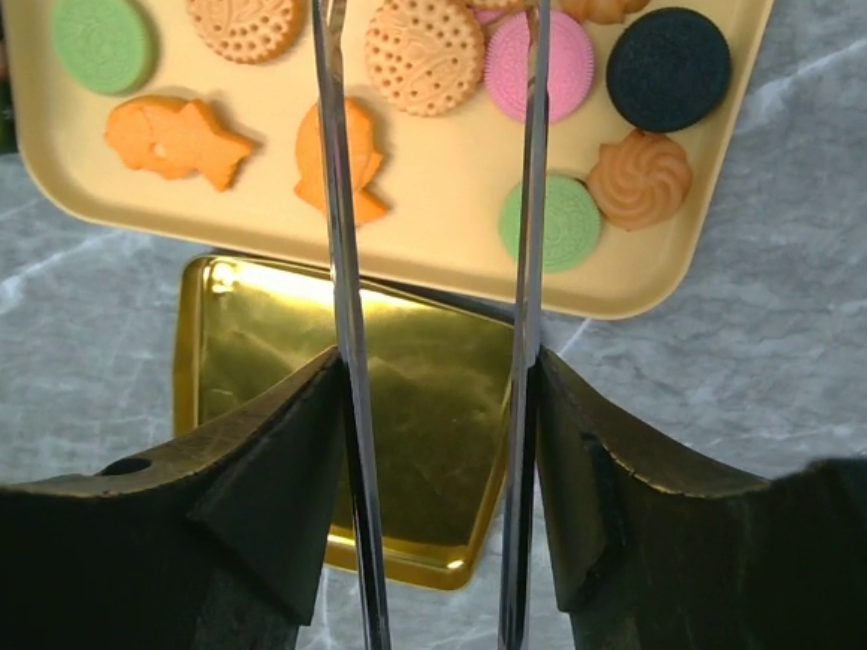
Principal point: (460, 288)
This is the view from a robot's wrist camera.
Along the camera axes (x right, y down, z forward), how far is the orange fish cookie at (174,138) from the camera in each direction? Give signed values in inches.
(-4.9, -2.6, 10.0)
